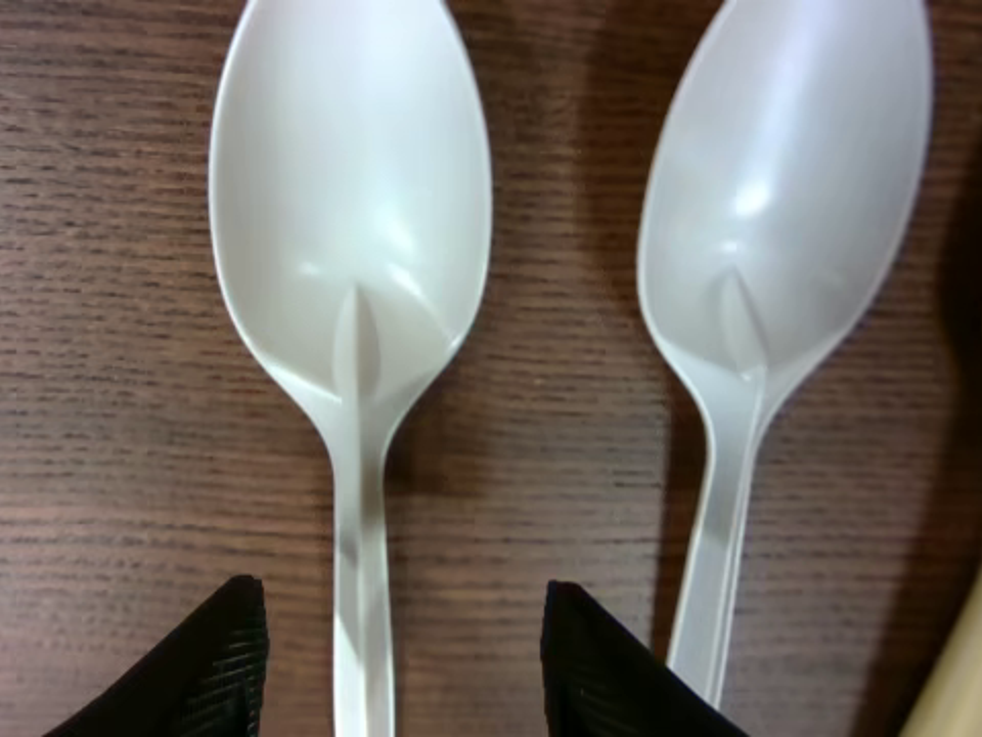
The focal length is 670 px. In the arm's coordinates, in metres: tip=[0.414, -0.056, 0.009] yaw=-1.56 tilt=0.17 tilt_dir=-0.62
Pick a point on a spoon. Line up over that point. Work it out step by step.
Spoon: pixel (792, 142)
Spot straight below the gripper: (392, 544)
Offset right in the picture ≈ 0.052 m
Offset up in the picture ≈ 0.063 m
Picture right, in the arm's axes = (cos(yaw), sin(yaw)) = (cos(-1.56), sin(-1.56)) = (0.011, -1.000)
Picture up, in the arm's axes = (-sin(yaw), cos(yaw)) = (1.000, 0.011)
Move = offset right × picture right + offset up × picture up = 0.052 × (0.011, -1.000) + 0.063 × (1.000, 0.011) = (0.064, -0.051) m
Goal = tip + move = (0.414, -0.056) + (0.064, -0.051) = (0.478, -0.107) m
Distance to move = √(0.064² + (-0.051)²) = 0.082 m
Lined up before the move (within 0.02 m)? 0.082 ≥ 0.02, so no
